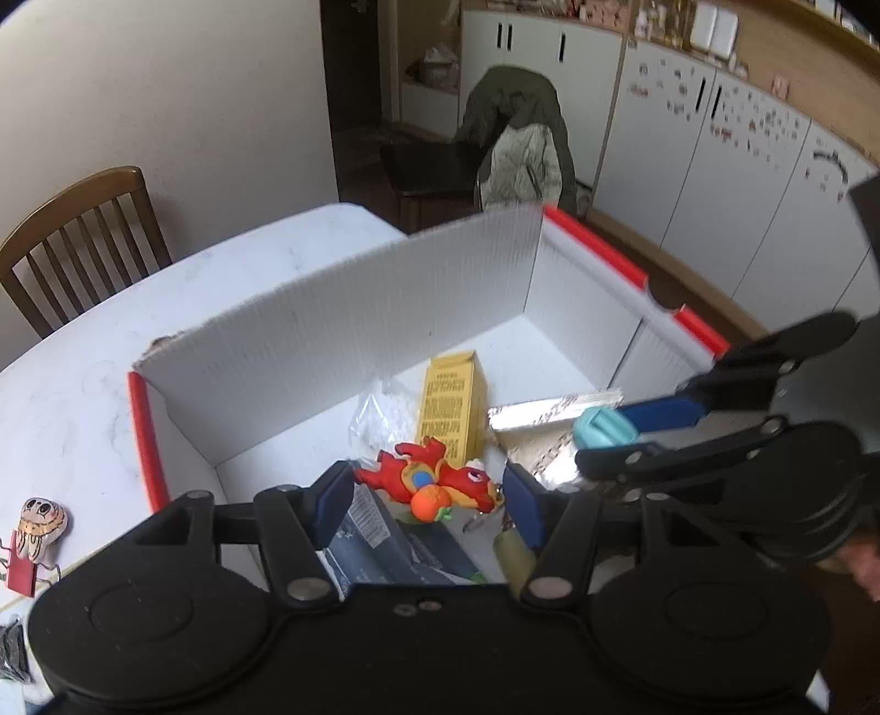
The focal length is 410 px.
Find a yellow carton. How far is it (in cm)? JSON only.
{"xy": [454, 402], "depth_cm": 23.6}
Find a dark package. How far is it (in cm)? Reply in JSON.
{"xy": [385, 539], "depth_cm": 16.9}
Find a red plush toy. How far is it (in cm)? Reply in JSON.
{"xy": [440, 479], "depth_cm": 15.5}
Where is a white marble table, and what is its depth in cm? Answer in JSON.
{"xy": [220, 264], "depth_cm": 38.7}
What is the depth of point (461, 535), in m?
0.227
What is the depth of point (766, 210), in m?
1.053
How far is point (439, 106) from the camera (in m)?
2.185
